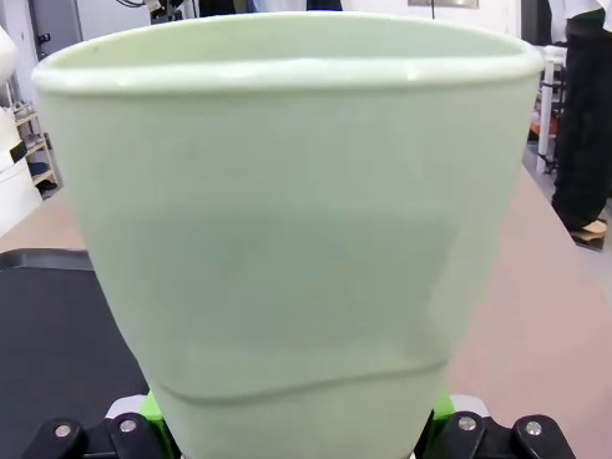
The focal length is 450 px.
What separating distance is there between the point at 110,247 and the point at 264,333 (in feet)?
0.089

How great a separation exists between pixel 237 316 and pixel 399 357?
0.097 feet

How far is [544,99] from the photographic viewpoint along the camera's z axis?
2.300 meters

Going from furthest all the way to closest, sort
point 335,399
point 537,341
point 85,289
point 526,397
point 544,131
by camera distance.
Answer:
1. point 544,131
2. point 85,289
3. point 537,341
4. point 526,397
5. point 335,399

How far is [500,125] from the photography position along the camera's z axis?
60 millimetres

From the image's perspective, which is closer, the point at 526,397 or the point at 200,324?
the point at 200,324

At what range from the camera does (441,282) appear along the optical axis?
7.0cm

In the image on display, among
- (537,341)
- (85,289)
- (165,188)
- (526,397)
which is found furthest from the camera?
(85,289)

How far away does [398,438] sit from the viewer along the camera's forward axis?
0.092m

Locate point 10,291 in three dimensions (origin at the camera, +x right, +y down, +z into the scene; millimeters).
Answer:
(-256, 54, 333)

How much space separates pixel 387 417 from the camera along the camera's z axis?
84 mm

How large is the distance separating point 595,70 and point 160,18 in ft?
5.545

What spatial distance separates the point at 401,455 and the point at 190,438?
5.0 centimetres

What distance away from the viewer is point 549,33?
3.280 metres

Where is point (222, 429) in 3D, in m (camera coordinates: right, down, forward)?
(-0.016, 0.039, 0.082)

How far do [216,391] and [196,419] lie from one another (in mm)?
13

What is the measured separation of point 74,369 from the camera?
0.809 feet

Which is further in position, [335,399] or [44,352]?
[44,352]

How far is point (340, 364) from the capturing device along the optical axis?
2.81 inches

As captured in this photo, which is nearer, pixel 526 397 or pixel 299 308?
pixel 299 308

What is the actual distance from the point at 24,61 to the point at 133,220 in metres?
4.755

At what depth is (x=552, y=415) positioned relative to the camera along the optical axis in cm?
19.2

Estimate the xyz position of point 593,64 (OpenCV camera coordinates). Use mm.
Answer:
(1170, -668, 1489)
